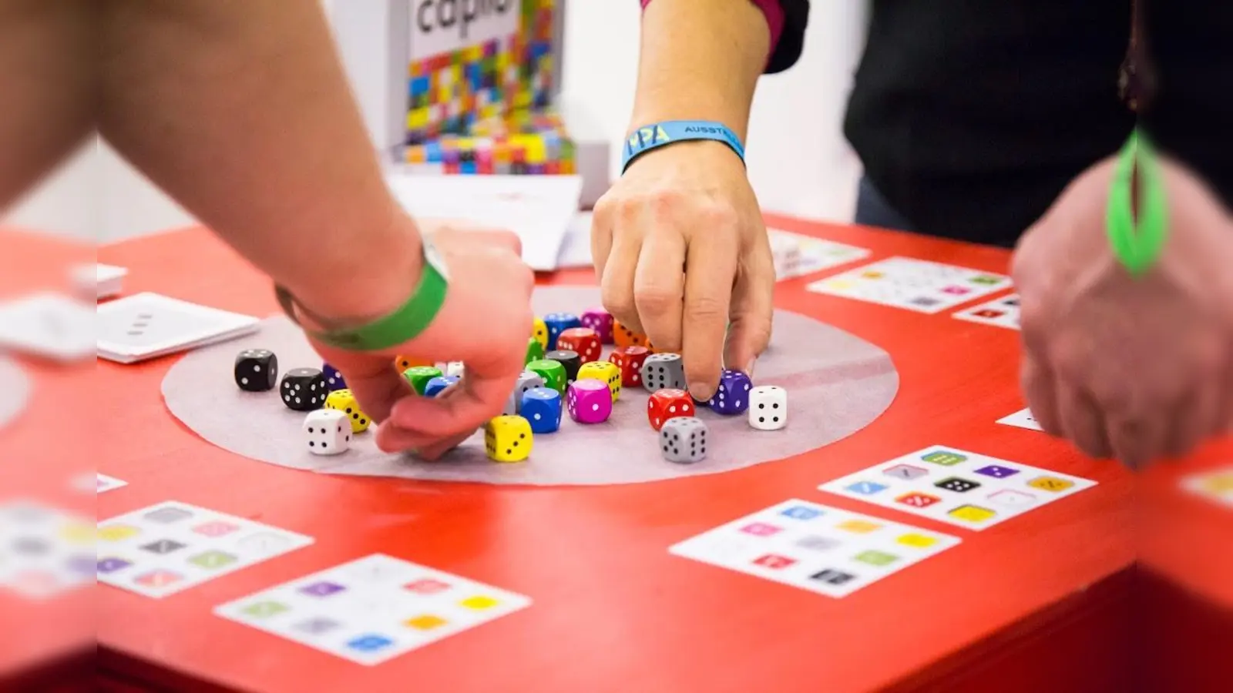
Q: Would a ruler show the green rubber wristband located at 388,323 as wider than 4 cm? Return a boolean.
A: true
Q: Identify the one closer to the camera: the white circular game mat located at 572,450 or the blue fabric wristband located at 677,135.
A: white circular game mat
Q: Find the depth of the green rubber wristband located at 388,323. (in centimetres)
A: 95.6
